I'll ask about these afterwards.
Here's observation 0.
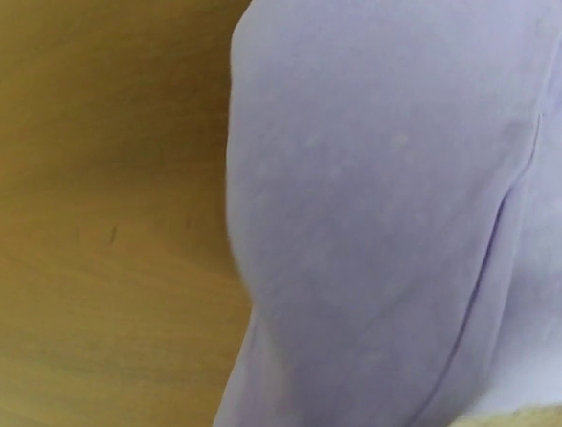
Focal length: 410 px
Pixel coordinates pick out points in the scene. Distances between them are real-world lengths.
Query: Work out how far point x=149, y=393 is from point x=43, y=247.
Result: 9.8 cm.
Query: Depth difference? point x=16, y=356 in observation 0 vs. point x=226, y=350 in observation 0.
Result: 3.6 cm.
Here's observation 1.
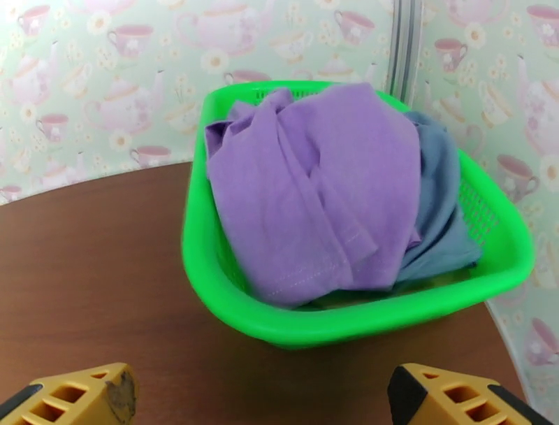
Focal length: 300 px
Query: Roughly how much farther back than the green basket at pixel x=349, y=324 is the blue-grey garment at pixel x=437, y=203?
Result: 9.3 cm.
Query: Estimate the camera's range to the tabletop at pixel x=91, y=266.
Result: 25.4 cm.
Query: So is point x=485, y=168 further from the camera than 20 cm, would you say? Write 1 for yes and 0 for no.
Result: 1
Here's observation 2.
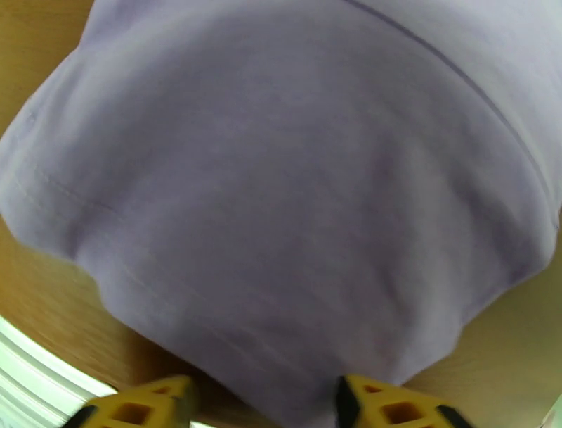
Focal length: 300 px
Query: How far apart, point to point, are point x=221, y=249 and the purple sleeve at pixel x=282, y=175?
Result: 2.5 cm.
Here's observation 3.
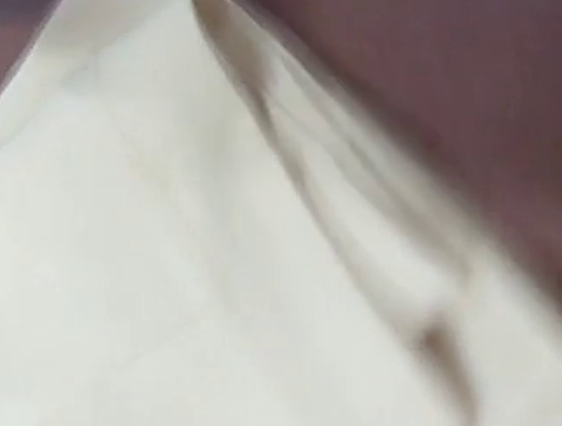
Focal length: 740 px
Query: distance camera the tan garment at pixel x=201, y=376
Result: 23.6 cm.
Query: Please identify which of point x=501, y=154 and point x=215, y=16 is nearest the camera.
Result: Point x=501, y=154.
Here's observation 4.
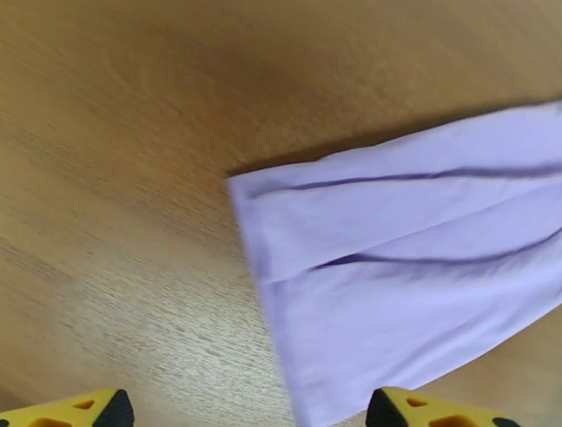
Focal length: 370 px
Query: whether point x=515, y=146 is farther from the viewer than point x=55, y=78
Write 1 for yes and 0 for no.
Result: 1
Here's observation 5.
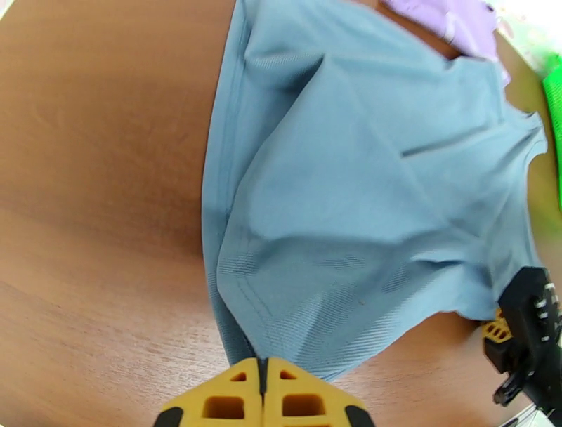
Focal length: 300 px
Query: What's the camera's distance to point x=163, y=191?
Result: 17.9 cm.
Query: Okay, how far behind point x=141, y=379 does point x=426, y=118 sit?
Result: 5.2 cm.
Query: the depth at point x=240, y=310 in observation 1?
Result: 12.6 cm.
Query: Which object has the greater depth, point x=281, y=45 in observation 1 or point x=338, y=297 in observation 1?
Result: Point x=281, y=45 in observation 1.
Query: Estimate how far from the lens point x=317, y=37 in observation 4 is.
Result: 21.7 cm.
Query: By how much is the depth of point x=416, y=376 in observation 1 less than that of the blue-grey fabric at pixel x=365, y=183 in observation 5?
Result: 11.9 cm.
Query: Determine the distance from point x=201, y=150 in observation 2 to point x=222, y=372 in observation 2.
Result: 6.9 cm.
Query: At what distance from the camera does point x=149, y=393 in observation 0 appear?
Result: 19.1 cm.
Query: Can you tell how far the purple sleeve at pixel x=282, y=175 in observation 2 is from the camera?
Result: 7.4 cm.
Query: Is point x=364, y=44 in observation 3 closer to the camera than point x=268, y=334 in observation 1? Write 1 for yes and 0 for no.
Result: 0
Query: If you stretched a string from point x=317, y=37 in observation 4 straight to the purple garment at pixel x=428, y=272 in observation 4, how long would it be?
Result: 18.3 cm.
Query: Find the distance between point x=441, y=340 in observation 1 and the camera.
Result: 20.7 cm.
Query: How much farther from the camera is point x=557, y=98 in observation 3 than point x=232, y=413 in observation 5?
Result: 14.5 cm.
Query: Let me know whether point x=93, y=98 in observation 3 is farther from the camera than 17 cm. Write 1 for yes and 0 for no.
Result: 1
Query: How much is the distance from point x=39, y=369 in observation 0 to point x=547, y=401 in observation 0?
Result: 29.6 cm.
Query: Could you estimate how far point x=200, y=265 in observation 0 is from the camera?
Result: 17.3 cm.
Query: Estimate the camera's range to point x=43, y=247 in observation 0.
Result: 19.1 cm.
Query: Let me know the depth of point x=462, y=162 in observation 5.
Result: 22.6 cm.
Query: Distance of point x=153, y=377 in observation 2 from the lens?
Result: 8.9 cm.
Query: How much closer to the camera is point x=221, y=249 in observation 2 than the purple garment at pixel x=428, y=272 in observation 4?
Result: 17.6 cm.
